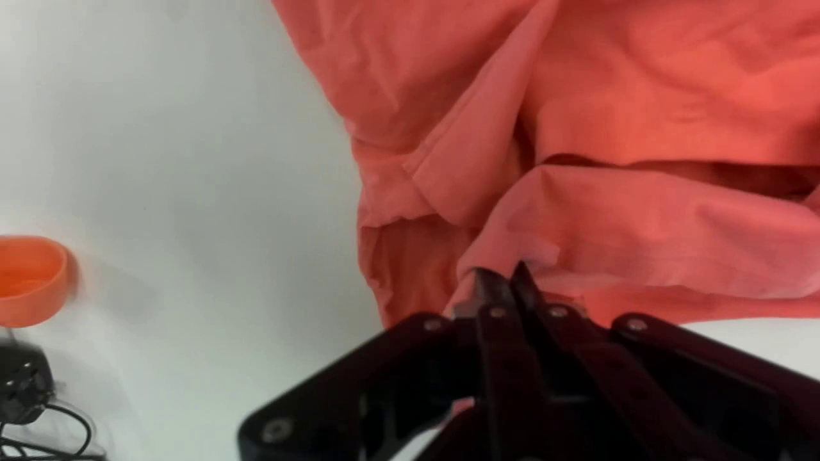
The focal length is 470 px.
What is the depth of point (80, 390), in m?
0.420
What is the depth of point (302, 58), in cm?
23.0
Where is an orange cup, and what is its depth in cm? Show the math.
Position in the image: (32, 255)
Endpoints: (34, 236), (34, 324)
Span in pixels = 324 - 236 = 88 px
Actual span ≈ 6.3 cm
Depth = focal length · actual span / span in pixels = 470 · 6.3 / 88 = 33.6 cm
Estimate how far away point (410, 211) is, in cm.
24.1
